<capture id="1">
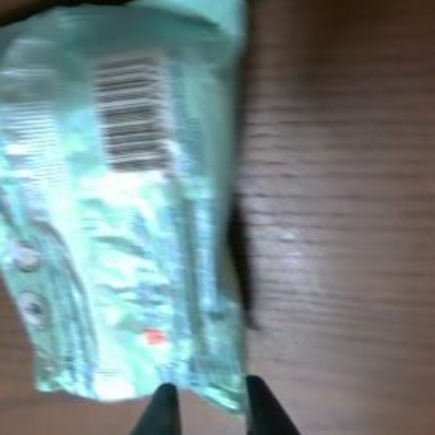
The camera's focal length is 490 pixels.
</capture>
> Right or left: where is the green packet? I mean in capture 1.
left
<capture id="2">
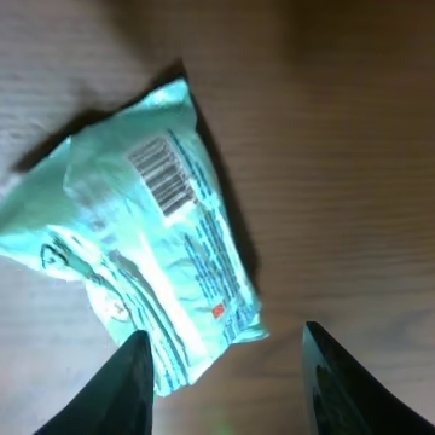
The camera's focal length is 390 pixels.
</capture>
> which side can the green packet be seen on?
left
